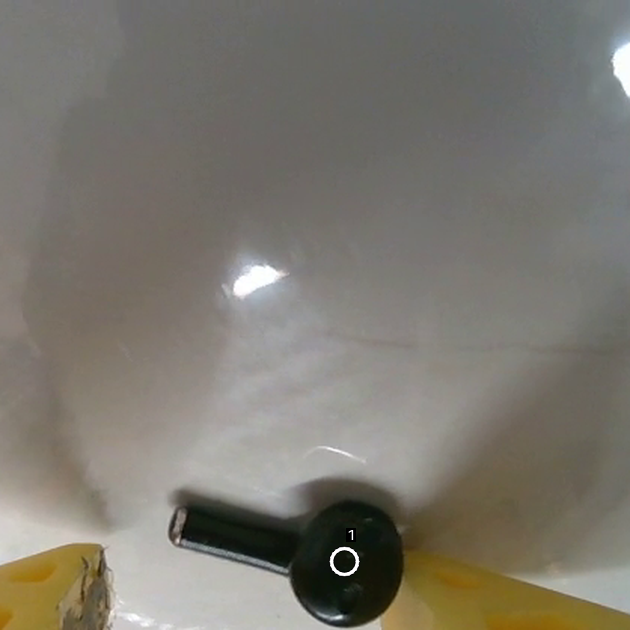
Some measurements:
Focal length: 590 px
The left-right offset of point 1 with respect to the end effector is 13 millimeters right.
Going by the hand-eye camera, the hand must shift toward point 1 up.
